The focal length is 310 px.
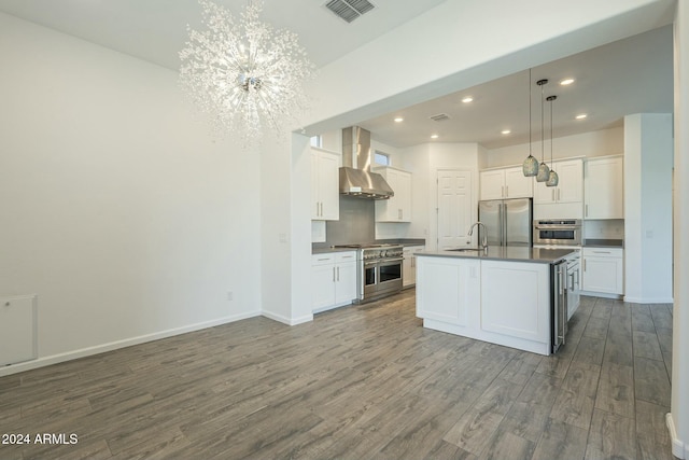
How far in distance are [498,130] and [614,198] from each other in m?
2.36

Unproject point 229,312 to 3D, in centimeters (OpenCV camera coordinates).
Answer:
(-157, 114, 425)

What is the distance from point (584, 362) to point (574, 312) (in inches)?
79.0

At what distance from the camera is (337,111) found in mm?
3488

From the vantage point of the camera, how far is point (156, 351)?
3.25 metres

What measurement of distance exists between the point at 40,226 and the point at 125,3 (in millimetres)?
2154

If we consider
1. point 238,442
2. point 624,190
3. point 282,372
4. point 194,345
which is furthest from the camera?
point 624,190

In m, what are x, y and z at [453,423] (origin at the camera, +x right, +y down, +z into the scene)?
(0.71, 1.25, 2.00)

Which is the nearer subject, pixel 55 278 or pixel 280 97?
pixel 280 97

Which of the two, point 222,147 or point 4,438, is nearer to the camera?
point 4,438

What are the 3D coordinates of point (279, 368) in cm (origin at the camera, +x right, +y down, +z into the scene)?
(-59, 127, 282)

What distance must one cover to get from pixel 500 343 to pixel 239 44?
3654mm

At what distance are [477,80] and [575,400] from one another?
2.62 m

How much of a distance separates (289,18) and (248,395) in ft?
10.6

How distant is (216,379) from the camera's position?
8.65 feet

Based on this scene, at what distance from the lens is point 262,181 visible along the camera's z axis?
14.9 feet

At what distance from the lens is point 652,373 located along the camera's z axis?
105 inches

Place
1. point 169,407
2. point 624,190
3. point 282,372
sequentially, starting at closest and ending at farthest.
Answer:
point 169,407 → point 282,372 → point 624,190

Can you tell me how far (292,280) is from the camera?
4133 millimetres

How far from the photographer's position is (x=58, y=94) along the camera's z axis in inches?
118

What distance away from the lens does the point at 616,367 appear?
2.78 metres

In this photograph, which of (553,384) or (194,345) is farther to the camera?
(194,345)

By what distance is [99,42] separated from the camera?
3.18 meters
